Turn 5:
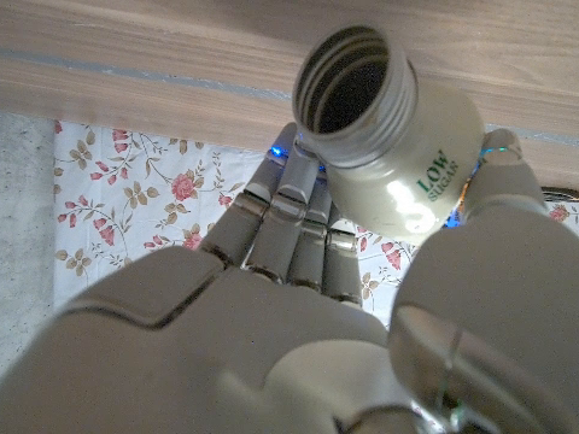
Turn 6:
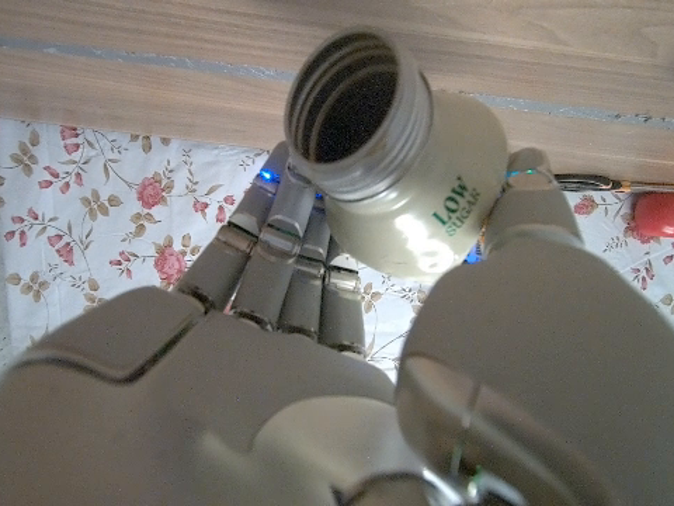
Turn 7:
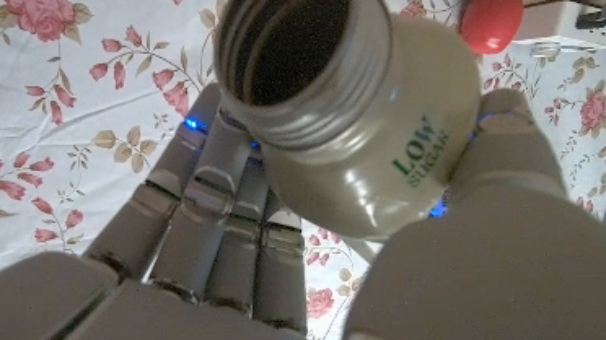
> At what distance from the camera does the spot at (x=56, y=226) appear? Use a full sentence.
The spot at (x=56, y=226) sits 37 cm from the camera.
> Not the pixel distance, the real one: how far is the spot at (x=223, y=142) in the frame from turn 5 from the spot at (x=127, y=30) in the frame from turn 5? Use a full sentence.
Measured point to point, the spot at (x=223, y=142) in the frame from turn 5 and the spot at (x=127, y=30) in the frame from turn 5 are 28 cm apart.
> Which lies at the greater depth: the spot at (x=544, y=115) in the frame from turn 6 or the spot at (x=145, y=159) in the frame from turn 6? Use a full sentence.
Comparing the spot at (x=145, y=159) in the frame from turn 6 and the spot at (x=544, y=115) in the frame from turn 6, the more distant object is the spot at (x=145, y=159) in the frame from turn 6.
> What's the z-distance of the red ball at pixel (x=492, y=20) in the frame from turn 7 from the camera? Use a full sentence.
The distance from the camera to the red ball at pixel (x=492, y=20) in the frame from turn 7 is 59 cm.
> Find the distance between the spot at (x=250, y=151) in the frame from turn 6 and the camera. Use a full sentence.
Looking through the camera, the spot at (x=250, y=151) in the frame from turn 6 is about 51 cm away.
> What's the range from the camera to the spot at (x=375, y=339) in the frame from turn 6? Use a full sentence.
The estimated depth of the spot at (x=375, y=339) in the frame from turn 6 from the camera is 56 cm.
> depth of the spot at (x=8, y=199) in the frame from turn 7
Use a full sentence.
The spot at (x=8, y=199) in the frame from turn 7 sits 34 cm from the camera.
